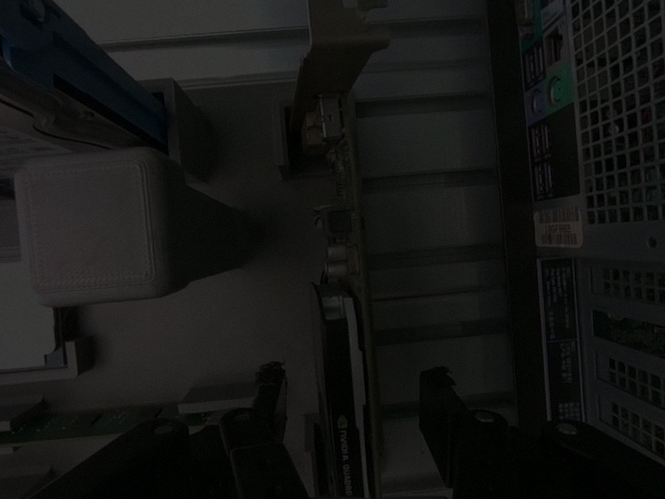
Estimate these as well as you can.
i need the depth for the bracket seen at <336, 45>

approx. 10.0 centimetres

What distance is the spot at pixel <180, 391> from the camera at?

approx. 21.7 centimetres

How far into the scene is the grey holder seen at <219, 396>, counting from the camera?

approx. 20.1 centimetres

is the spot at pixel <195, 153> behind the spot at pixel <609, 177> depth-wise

yes

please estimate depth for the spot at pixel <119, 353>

approx. 21.5 centimetres

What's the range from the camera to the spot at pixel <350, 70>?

approx. 11.8 centimetres

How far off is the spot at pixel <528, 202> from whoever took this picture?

approx. 21.2 centimetres

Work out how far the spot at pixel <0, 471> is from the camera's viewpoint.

approx. 21.3 centimetres

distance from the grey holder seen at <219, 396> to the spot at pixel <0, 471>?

approx. 12.0 centimetres

